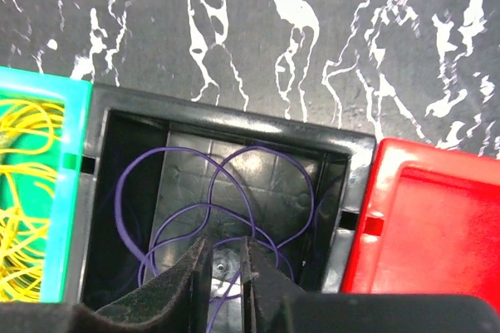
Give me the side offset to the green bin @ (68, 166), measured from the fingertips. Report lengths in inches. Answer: Estimate: 2.7 in to the left.
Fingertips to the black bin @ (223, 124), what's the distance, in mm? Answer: That's about 49 mm.
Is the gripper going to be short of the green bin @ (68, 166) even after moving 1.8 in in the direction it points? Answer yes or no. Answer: No
